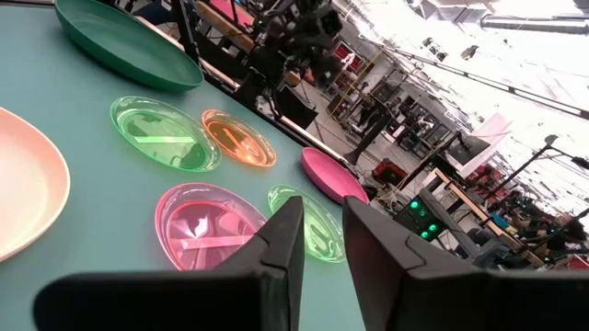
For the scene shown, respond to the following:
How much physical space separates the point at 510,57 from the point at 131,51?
5.059m

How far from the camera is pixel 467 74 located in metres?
4.372

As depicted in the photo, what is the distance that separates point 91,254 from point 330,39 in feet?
1.587

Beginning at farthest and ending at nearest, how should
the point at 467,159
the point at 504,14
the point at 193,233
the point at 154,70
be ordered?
the point at 504,14 → the point at 467,159 → the point at 154,70 → the point at 193,233

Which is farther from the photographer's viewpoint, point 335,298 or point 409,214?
point 409,214

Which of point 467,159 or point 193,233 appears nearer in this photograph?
point 193,233

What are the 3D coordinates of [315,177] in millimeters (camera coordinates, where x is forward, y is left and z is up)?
(626, -47, -25)

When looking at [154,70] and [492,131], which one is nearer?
[154,70]

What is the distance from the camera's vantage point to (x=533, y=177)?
11.362 ft

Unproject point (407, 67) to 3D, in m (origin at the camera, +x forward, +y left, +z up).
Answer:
(4.623, -1.781, 1.533)

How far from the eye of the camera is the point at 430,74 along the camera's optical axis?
4545 mm

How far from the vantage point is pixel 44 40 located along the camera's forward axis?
1.380 ft

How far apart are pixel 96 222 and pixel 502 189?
4.100 m

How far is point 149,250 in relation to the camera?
26.3cm

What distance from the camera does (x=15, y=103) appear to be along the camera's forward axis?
297 mm

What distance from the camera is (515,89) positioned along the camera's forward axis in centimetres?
409.5

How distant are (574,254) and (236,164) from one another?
405.9 cm

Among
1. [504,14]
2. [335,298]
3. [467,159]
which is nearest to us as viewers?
[335,298]

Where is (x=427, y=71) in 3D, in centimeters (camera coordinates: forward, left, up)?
(455.2, -206.6, 145.5)

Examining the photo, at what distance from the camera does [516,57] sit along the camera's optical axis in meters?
4.091

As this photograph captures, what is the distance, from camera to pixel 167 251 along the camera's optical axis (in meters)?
0.267

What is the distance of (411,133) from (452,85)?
0.914 m

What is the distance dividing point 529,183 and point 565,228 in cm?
67.4
